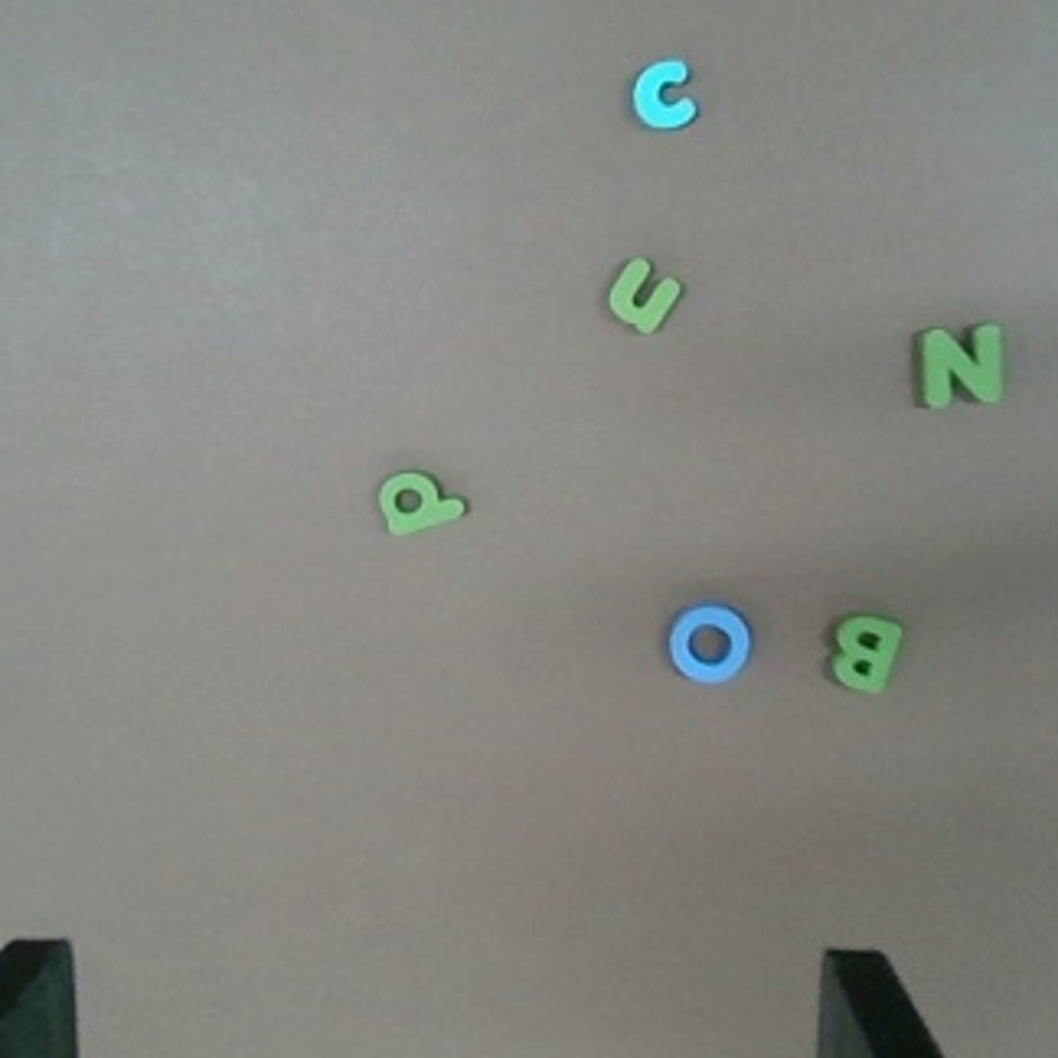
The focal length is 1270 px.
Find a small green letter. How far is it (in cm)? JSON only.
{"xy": [951, 364], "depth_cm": 50.8}
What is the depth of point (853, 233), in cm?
50.7
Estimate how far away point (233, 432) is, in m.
0.527
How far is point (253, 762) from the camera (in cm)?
55.3
